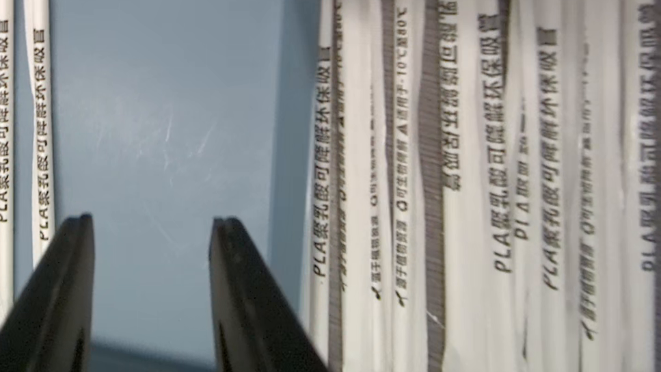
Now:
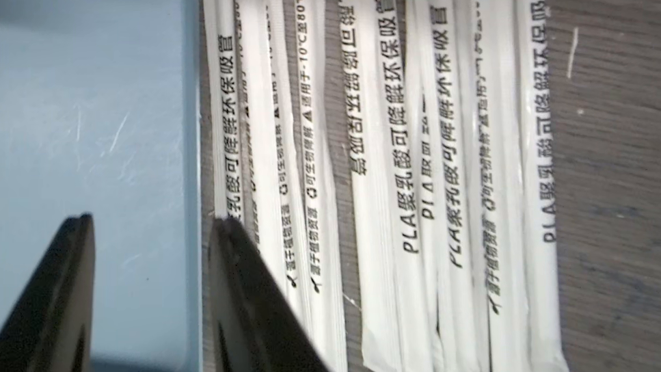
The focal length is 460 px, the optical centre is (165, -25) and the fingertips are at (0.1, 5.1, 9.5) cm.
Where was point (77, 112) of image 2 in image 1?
[168, 113]
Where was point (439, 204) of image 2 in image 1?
[535, 225]
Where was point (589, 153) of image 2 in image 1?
out of view
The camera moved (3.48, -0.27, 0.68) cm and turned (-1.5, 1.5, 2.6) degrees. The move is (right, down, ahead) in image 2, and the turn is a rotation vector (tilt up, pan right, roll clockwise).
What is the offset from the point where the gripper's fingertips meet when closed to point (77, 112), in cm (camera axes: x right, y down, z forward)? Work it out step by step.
Match in image 1: (168, 113)
Lens distortion: small
Corrected for the turn = (168, 113) rotated by (1.5, -1.5, -2.6) degrees = (162, 100)
Disparity in x = 162 - 77 = 85 px
Pixels from centre = 162 - 165 = -3 px
Depth = (focal length * move right - pixels from centre * move ahead) / disparity = (460 * 3.48 - (-3) * 0.68) / 85 = (1600.8 - (-2.04)) / 85 = 1602.84 / 85 = 18.9 cm
Right of the camera ≈ -3.6 cm
Down from the camera ≈ 5.2 cm
From the fingertips = (right, down, depth) - fingertips = (-3.6, 5.2, 18.9) - (0.1, 5.1, 9.5) = (-3.7, 0.1, 9.4) cm
Would the fingertips close on that exact spot? no
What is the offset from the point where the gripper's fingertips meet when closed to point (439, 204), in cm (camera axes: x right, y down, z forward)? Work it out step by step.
Match in image 1: (535, 225)
Lens distortion: small
Corrected for the turn = (535, 225) rotated by (1.5, -1.5, -2.6) degrees = (521, 189)
Disparity in x = 521 - 439 = 82 px
Pixels from centre = 521 - 165 = 356 px
Depth = (focal length * move right - pixels from centre * move ahead) / disparity = (460 * 3.48 - 356 * 0.68) / 82 = (1600.8 - 242.08) / 82 = 1358.72 / 82 = 16.6 cm
Right of the camera ≈ 9.9 cm
Down from the camera ≈ 7.7 cm
From the fingertips = (right, down, depth) - fingertips = (9.9, 7.7, 16.6) - (0.1, 5.1, 9.5) = (9.8, 2.6, 7.1) cm
Would the fingertips close on that exact spot? no
